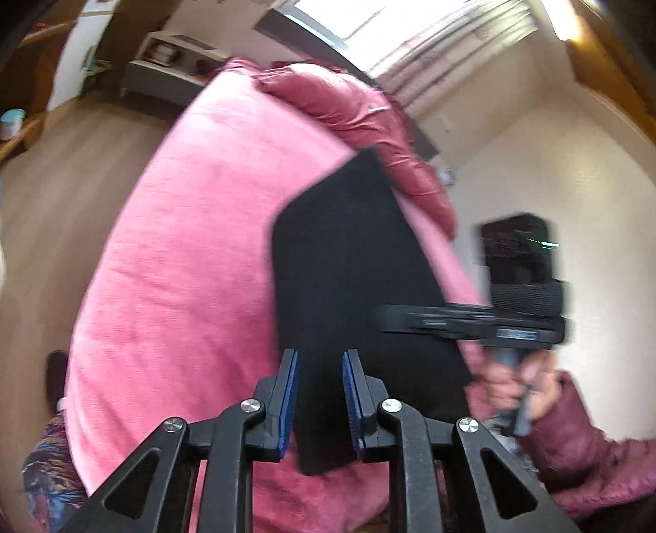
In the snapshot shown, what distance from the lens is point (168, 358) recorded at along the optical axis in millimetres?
171

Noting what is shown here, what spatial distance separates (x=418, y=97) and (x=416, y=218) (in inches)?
50.12

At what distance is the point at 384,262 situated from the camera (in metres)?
0.193

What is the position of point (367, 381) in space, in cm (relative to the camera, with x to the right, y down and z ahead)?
(1.6, 4.5, 9.3)

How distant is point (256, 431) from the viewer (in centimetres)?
6.6

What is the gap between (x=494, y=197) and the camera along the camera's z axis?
1946 millimetres

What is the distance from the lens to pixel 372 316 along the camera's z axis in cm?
18.1

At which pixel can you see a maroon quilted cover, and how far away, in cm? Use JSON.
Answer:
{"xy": [368, 112], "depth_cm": 110.0}

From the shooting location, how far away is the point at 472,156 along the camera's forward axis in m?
2.252

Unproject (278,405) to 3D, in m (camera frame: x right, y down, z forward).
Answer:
(-0.017, 0.048, 0.078)

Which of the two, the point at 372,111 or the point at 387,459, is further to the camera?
the point at 372,111

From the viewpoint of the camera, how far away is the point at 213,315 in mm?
225

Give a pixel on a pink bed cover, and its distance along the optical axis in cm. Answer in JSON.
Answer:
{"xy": [179, 246], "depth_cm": 24.1}

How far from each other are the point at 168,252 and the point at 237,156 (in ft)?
0.891

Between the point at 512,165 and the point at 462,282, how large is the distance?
1.714 meters

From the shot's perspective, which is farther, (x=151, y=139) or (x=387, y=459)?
(x=151, y=139)

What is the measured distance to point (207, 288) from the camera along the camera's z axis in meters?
0.237

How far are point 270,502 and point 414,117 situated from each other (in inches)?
92.04
